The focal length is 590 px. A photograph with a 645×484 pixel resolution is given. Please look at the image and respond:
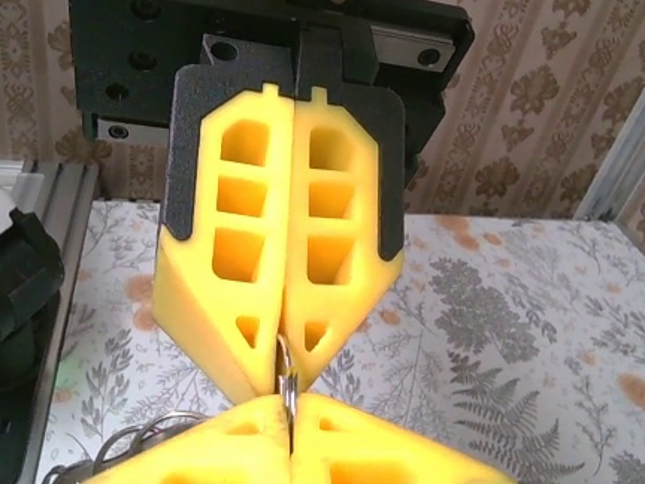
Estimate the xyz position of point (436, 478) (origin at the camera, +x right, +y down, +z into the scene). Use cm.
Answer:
(1.3, 2.7, 6.9)

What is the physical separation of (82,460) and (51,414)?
0.053m

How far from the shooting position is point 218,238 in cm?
11.5

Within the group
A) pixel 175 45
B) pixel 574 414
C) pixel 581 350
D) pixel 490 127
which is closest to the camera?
pixel 175 45

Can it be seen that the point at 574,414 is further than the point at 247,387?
Yes

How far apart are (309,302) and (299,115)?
40 millimetres

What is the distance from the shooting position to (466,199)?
87.1cm

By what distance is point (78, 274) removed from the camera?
1.865 feet

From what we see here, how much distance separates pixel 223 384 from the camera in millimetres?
119

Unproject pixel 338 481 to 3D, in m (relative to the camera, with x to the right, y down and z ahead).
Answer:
(0.002, 0.029, 0.074)

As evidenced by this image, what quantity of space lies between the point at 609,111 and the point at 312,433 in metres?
0.860

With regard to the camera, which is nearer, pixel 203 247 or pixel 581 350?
pixel 203 247

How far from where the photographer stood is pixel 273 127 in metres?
0.122

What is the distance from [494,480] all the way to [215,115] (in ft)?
0.276

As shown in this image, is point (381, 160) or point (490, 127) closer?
point (381, 160)

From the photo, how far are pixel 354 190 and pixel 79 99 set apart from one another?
77mm

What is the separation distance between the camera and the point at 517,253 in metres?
0.744

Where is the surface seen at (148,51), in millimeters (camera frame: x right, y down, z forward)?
(-42, -46, 134)

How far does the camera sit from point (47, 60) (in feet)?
2.027

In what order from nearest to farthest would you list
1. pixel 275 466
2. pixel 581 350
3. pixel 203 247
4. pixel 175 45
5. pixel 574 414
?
pixel 275 466, pixel 203 247, pixel 175 45, pixel 574 414, pixel 581 350

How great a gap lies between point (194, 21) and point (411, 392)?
46.8cm

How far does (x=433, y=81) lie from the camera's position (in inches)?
6.46

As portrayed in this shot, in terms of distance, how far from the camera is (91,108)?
14.8 centimetres
